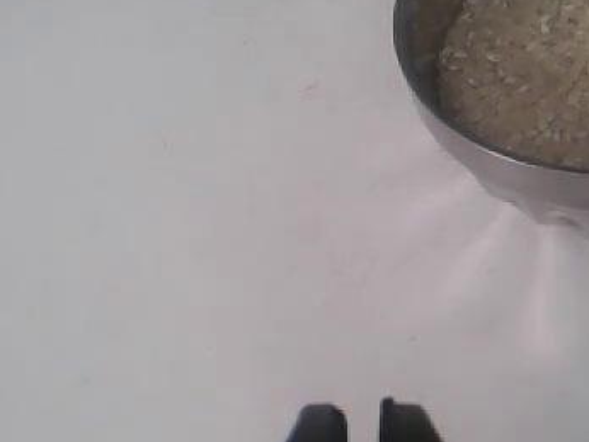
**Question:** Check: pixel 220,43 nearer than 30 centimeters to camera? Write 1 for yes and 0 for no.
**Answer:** 0

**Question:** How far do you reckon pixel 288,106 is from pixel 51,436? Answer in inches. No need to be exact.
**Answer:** 8 inches.

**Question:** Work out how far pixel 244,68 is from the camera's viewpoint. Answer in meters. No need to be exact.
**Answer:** 0.47 meters.

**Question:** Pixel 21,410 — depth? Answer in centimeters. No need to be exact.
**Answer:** 37 centimeters.

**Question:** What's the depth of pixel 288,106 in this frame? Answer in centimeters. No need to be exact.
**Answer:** 44 centimeters.

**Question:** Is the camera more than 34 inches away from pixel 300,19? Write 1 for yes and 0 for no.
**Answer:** 0

